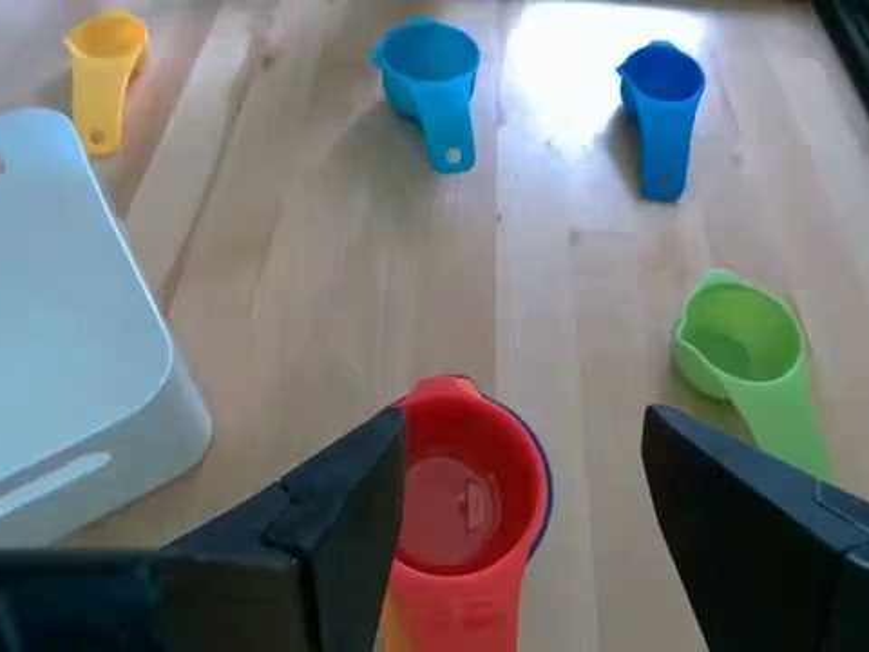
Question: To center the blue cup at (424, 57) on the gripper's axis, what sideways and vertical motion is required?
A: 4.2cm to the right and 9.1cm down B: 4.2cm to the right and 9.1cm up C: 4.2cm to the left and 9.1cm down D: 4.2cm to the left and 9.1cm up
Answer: D

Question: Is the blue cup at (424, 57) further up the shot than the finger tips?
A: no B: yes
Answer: B

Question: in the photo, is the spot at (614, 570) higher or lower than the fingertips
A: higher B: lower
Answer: B

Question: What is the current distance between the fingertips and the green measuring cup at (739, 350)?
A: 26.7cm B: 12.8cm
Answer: A

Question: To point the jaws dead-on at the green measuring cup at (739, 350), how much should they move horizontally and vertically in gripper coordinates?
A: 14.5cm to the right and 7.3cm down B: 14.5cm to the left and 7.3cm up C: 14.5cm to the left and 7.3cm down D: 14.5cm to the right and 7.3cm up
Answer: A

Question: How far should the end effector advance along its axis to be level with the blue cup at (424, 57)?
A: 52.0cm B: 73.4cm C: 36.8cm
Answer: C

